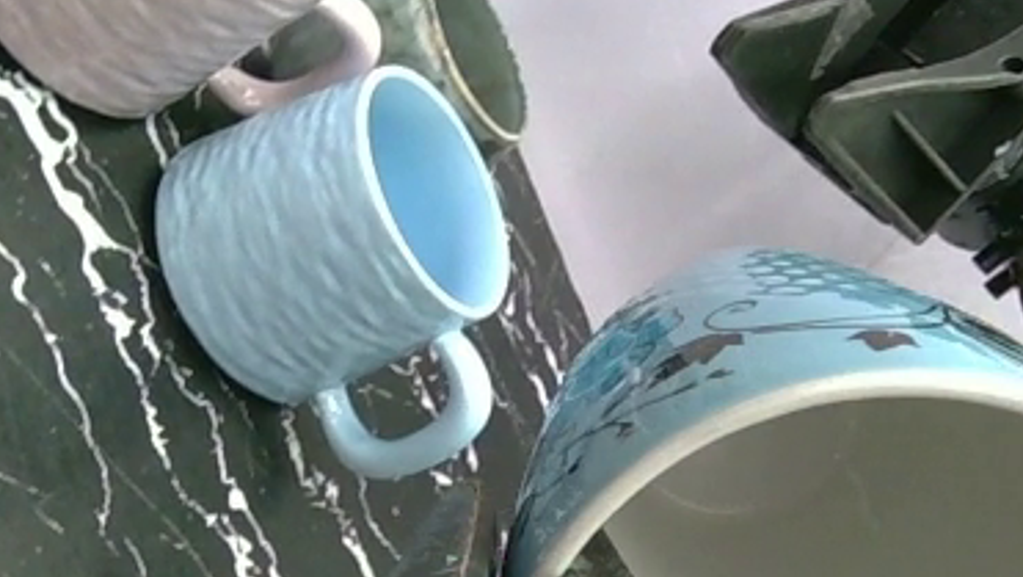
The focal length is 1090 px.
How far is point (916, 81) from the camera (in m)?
0.34
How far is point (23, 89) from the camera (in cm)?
33.0
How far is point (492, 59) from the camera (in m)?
0.46
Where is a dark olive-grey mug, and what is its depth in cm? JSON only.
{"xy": [442, 31], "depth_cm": 40.6}
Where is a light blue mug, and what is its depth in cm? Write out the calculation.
Location: (332, 233)
Opposite edges: (280, 109), (424, 468)
Size in the image = √((424 − 280)² + (468 − 109)²) = 387 px
Physical size ≈ 12.9 cm
Distance from the camera = focal length × physical size / size in the image = 1090 × 12.9 / 387 = 36.3 cm
